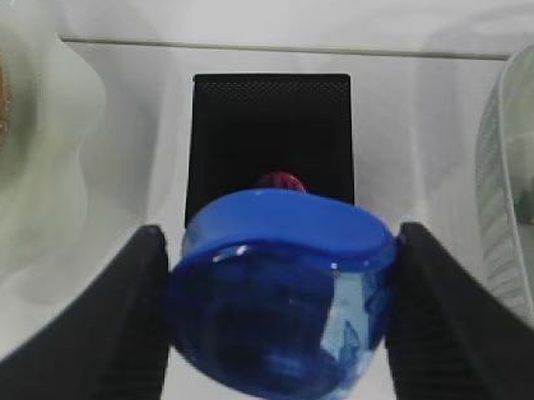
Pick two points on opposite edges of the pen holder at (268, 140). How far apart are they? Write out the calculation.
Actual size ≈ 7.2 cm
Edge pixels: (189, 149), (352, 149)
Size in the image = 352 - 189 = 163 px
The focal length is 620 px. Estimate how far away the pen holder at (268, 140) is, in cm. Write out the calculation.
Depth = focal length * actual size / size in the image = 620 * 7.2 / 163 = 27.4 cm
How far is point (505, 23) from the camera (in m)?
0.410
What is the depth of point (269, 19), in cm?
42.0
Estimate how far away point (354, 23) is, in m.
0.415
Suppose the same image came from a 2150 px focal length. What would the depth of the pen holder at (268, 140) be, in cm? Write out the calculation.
Depth = focal length * actual size / size in the image = 2150 * 7.2 / 163 = 95.0 cm
